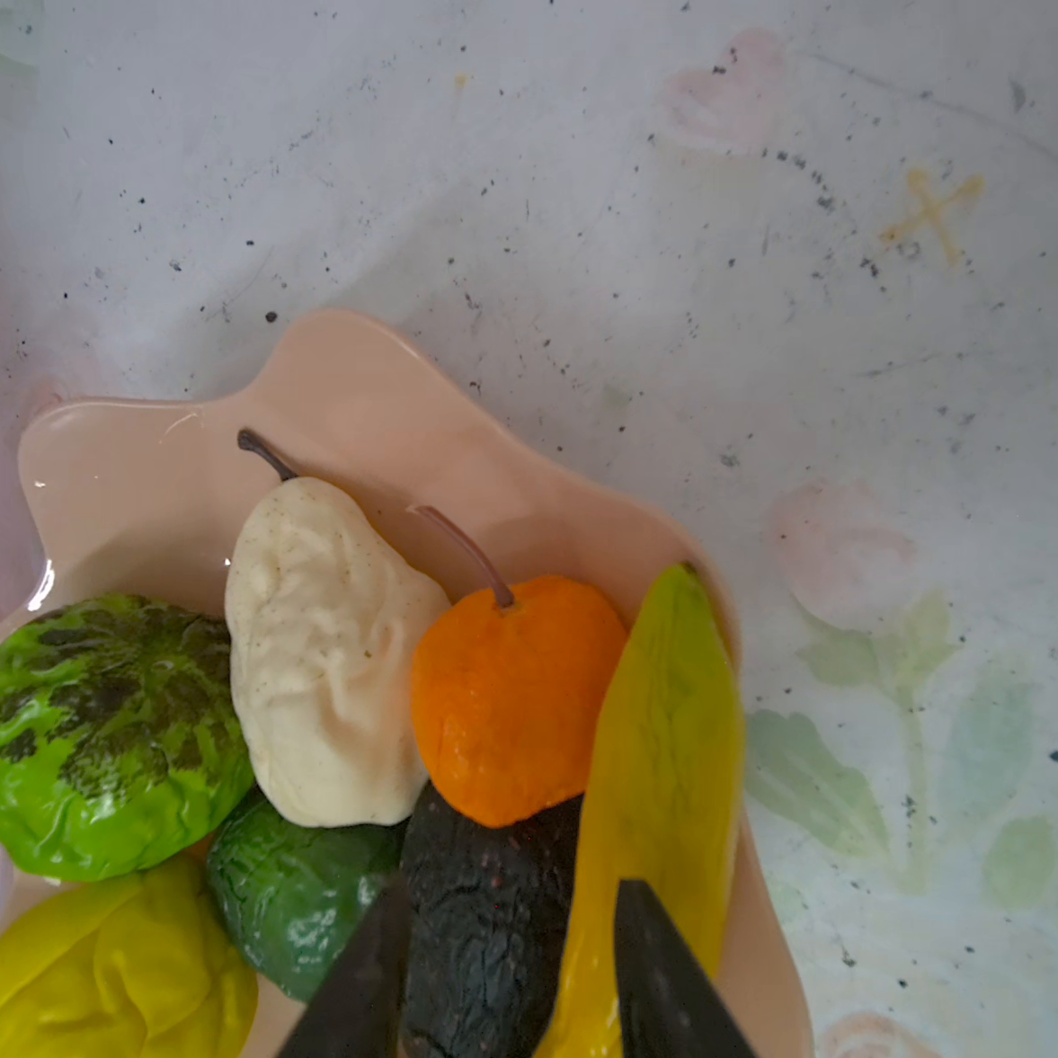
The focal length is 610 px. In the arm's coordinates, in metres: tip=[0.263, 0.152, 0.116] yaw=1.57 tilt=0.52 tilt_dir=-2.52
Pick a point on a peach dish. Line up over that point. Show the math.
Peach dish: pixel (358, 374)
Where the gripper would land: (560, 811)
Offset right in the picture ≈ -0.053 m
Offset up in the picture ≈ 0.093 m
Picture right, in the arm's axes = (cos(yaw), sin(yaw)) = (cos(1.57), sin(1.57)) = (0.001, 1.000)
Picture up, in the arm's axes = (-sin(yaw), cos(yaw)) = (-1.000, 0.001)
Move = offset right × picture right + offset up × picture up = -0.053 × (0.001, 1.000) + 0.093 × (-1.000, 0.001) = (-0.093, -0.053) m
Goal = tip + move = (0.263, 0.152) + (-0.093, -0.053) = (0.170, 0.099) m
Distance to move = √((-0.093)² + (-0.053)²) = 0.107 m
Lined up to begin with (within 0.02 m)? 0.107 ≥ 0.02, so no
